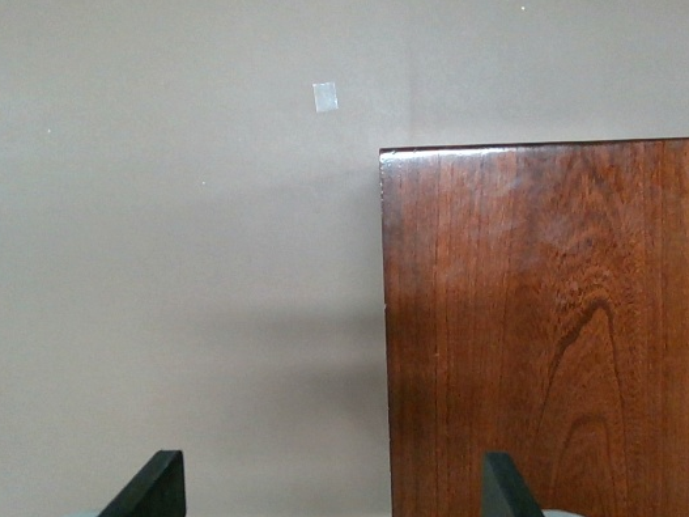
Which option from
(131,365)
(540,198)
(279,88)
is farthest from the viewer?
(131,365)

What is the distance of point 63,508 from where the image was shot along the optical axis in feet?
2.113

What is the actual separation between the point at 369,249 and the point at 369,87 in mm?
177

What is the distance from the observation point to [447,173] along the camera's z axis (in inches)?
14.02

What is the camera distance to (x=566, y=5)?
531 millimetres

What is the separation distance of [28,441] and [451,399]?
0.553 meters

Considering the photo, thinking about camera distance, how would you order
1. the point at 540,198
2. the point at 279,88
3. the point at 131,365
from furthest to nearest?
the point at 131,365 → the point at 279,88 → the point at 540,198

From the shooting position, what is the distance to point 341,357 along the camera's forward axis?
59.4 cm

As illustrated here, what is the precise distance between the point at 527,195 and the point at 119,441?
55.9cm

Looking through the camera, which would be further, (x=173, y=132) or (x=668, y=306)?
(x=173, y=132)

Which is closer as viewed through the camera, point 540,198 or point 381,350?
point 540,198

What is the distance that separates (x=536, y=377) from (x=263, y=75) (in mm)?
417

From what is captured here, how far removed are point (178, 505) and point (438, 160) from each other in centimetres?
27.7

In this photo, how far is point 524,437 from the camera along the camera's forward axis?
0.376 metres

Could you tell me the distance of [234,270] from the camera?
591 millimetres

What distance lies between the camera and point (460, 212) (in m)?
0.359

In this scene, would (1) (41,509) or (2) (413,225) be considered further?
(1) (41,509)

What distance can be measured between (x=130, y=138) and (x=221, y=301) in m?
0.210

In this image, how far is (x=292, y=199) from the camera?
22.68 inches

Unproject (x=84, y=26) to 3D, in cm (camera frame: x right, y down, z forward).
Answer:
(-28.4, -25.3, 56.9)

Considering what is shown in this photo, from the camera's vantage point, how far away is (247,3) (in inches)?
21.80

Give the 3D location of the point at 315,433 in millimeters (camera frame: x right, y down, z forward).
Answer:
(-34, 212, 608)

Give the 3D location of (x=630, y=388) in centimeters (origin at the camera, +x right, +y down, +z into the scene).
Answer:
(21.5, 9.7, 36.6)
